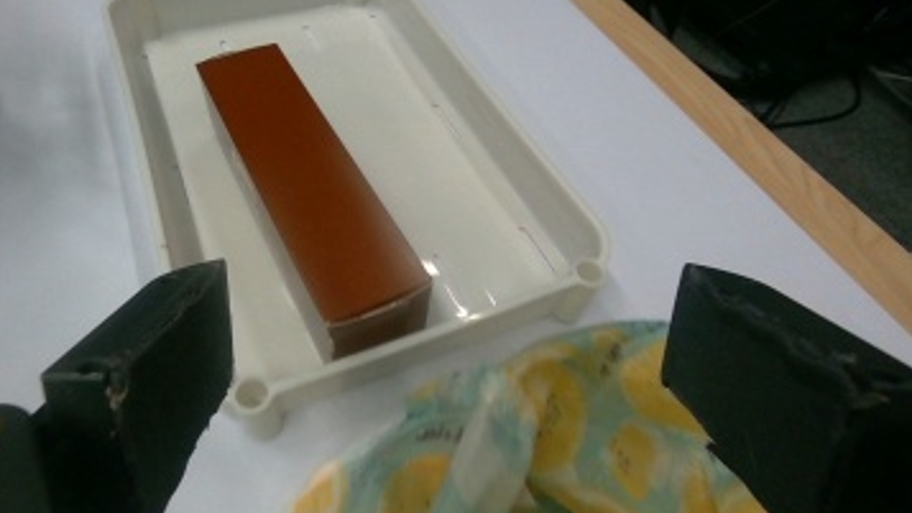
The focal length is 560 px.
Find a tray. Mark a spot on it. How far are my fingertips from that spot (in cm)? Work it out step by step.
Where the fingertips would meet: pixel (436, 299), depth: about 11.2 cm
Tray: pixel (504, 233), depth: about 31.9 cm
Ahead = object depth - fingertip depth = 31.9 - 11.2 = 20.7 cm
Right of the fingertips: about 5.5 cm
Down from the fingertips: about -2.6 cm
Distance = sqrt(ahead^2 + right^2 + down^2) = sqrt(20.7^2 + 5.5^2 + (-2.6)^2) = 21.6 cm
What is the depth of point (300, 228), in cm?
24.2
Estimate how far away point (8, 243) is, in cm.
29.8
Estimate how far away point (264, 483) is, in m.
0.235
